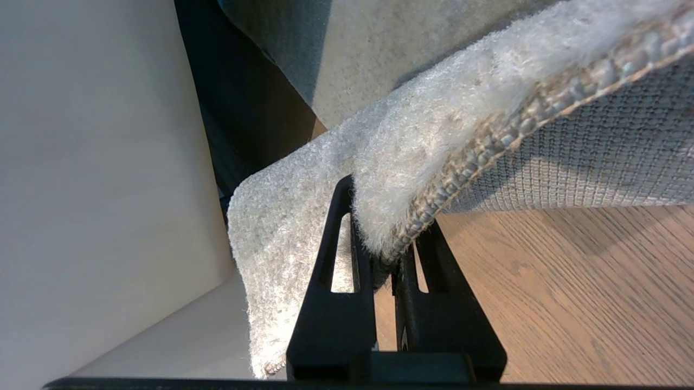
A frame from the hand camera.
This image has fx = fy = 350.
> Would the spot at (74, 56) be farther from the viewpoint than the spot at (133, 343)? Answer yes or no.
no
> Identify whichever of the spot at (72, 81) and the spot at (46, 328) lies farther from the camera.
the spot at (46, 328)
> Q: distance between the spot at (46, 328) and the spot at (33, 333) in meters?
about 0.012 metres
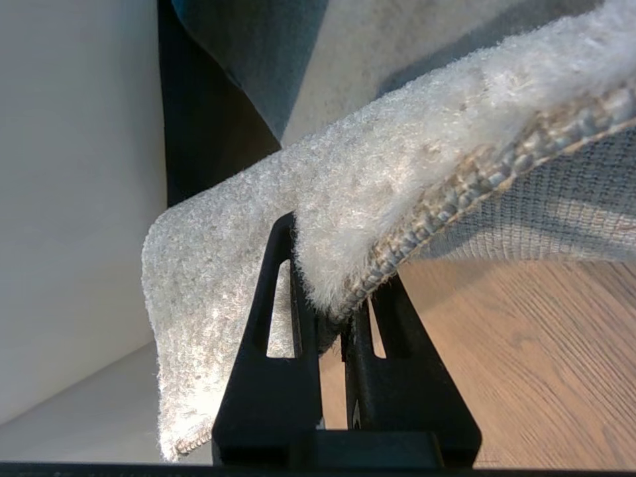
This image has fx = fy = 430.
> Would the spot at (56, 262) be farther from the viewpoint than the spot at (60, 40)? Answer yes or no.
yes
> Identify whichever of the spot at (63, 407) and the spot at (442, 281) lies farther from the camera.
the spot at (63, 407)
> Q: distance between the spot at (605, 297) and the spot at (60, 40) in meters?
about 0.302 metres
